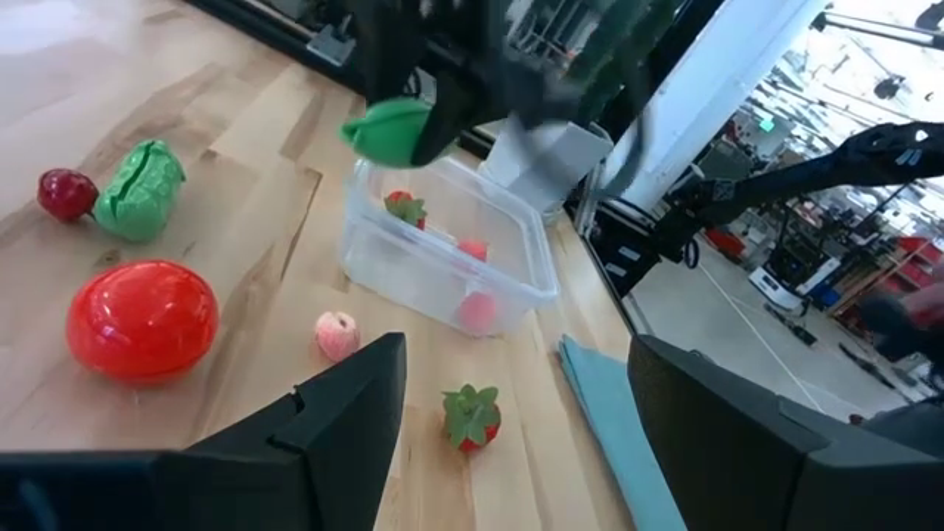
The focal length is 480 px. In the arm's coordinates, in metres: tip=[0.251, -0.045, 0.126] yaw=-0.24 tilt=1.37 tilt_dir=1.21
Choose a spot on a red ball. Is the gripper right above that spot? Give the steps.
Red ball: pixel (142, 317)
Spot straight below the gripper: below the image
Gap right in the image ≈ -0.102 m
Gap up in the image ≈ 0.070 m
Image right, in the arm's axes = (cos(yaw), sin(yaw)) = (cos(-0.24), sin(-0.24)) = (0.971, -0.238)
Image up, in the arm's axes = (-sin(yaw), cos(yaw)) = (0.238, 0.971)
Move = gap right · image right + gap up · image up = -0.102 · (0.971, -0.238) + 0.070 · (0.238, 0.971) = (-0.082, 0.092) m
Goal = tip + move = (0.251, -0.045) + (-0.082, 0.092) = (0.169, 0.047) m
Distance to move = √((-0.082)² + 0.092²) = 0.123 m
Lined up (within 0.02 m)? 0.123 ≥ 0.02, so no
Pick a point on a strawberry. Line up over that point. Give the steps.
Strawberry: pixel (471, 415)
Spot straight below the gripper: below the image
Gap right in the image ≈ 0.066 m
Gap up in the image ≈ 0.110 m
Image right, in the arm's axes = (cos(yaw), sin(yaw)) = (cos(-0.24), sin(-0.24)) = (0.971, -0.238)
Image up, in the arm's axes = (-sin(yaw), cos(yaw)) = (0.238, 0.971)
Move = gap right · image right + gap up · image up = 0.066 · (0.971, -0.238) + 0.110 · (0.238, 0.971) = (0.090, 0.091) m
Goal = tip + move = (0.251, -0.045) + (0.090, 0.091) = (0.341, 0.046) m
Distance to move = √(0.090² + 0.091²) = 0.128 m
Lined up to begin with (within 0.02 m)? 0.128 ≥ 0.02, so no
